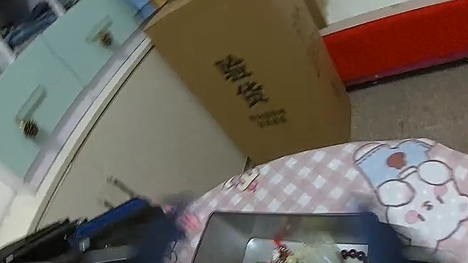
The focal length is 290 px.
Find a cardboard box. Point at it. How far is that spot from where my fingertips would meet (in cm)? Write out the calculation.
Where the fingertips would meet: pixel (270, 203), depth ≈ 12.9 cm
Cardboard box: pixel (239, 36), depth ≈ 83.6 cm
Ahead = object depth - fingertip depth = 83.6 - 12.9 = 70.7 cm
Right of the fingertips ≈ -8.8 cm
Down from the fingertips ≈ -29.4 cm
Distance = √(ahead² + right² + down²) = √(70.7² + (-8.8)² + (-29.4)²) = 77.1 cm
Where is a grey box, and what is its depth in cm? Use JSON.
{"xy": [234, 238], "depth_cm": 25.8}
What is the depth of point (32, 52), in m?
0.624
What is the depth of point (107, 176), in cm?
71.4
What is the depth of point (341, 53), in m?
1.194
